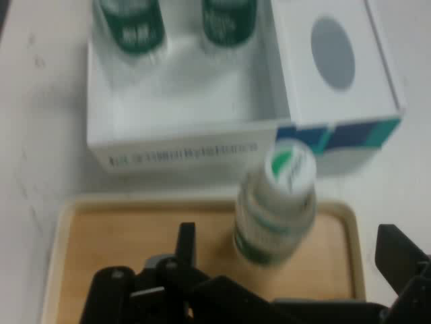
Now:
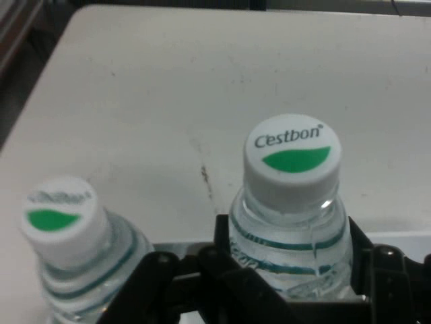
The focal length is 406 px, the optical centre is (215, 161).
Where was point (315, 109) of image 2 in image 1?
out of view
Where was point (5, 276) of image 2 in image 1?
[43, 35]
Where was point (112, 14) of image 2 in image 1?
out of view
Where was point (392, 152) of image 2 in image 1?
out of view
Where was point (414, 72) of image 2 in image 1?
out of view
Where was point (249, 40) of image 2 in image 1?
out of view
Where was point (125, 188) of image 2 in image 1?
out of view
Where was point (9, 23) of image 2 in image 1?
out of view
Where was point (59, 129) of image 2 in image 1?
out of view
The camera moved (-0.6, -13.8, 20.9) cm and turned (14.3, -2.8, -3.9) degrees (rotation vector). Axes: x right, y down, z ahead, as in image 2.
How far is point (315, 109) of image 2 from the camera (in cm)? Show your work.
Match in image 1: out of view, so can't triangulate
Depth by eye ≈ 45.3 cm
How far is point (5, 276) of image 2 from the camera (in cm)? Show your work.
Match in image 1: (43, 35)
Lens distortion: small
With the camera's turn undone = (43, 35) rotated by (-14.3, 2.8, 3.9) degrees = (78, 132)
Shift in y = 132 - 276 = -144 px
Pixels from centre = 132 - 161 = -29 px
Depth = (focal length * move down - pixels from centre * move ahead) / shift = (406 * (-13.8) - (-29) * 20.9) / (-144) = (-5602.8 - (-606.1)) / (-144) = -4996.7 / (-144) = 34.7 cm
